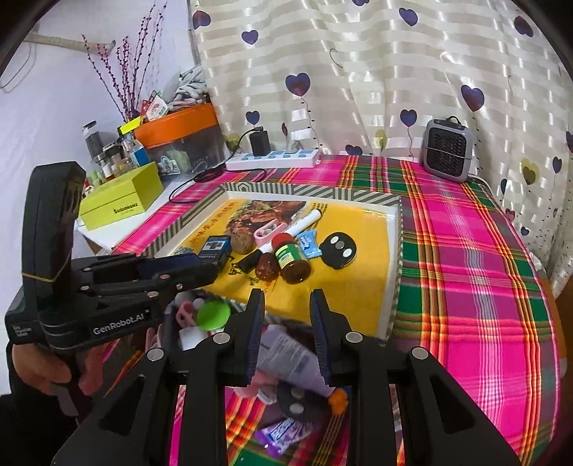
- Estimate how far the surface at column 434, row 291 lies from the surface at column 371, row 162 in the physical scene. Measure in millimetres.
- The distance from the surface at column 371, row 162 to the surface at column 434, row 291 is 406 millimetres.
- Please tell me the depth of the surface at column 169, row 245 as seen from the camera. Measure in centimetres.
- The distance between the lens and the surface at column 169, row 245 is 31.7 centimetres.
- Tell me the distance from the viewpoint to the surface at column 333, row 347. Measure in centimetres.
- The depth of the surface at column 333, row 347 is 7.7 centimetres.
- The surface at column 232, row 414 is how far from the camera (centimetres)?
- The distance from the camera to the surface at column 232, row 414 is 13.4 centimetres.
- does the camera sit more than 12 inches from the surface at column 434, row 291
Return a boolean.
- False
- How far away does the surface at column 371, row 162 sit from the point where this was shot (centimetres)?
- Relative to the camera, the surface at column 371, row 162 sits at a depth of 50.5 centimetres.
